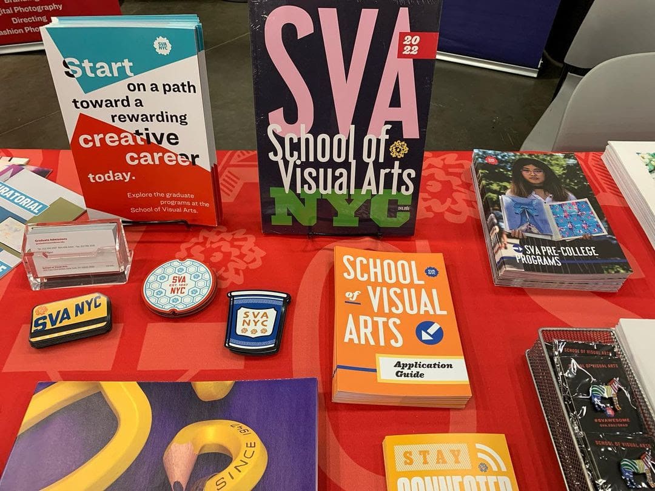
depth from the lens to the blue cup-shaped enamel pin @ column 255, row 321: 26.9 inches
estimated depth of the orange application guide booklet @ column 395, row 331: 26.2 inches
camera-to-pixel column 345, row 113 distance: 27.2 inches
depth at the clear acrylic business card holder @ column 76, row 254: 27.4 inches
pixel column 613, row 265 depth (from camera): 28.2 inches
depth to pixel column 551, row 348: 25.2 inches
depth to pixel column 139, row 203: 29.7 inches
